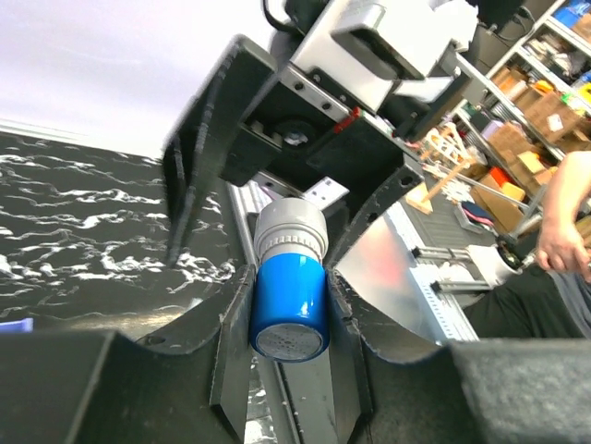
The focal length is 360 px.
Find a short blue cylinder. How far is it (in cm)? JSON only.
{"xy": [288, 319], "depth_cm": 11.2}
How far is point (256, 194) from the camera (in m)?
0.810
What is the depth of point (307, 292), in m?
0.122
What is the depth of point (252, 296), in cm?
10.5
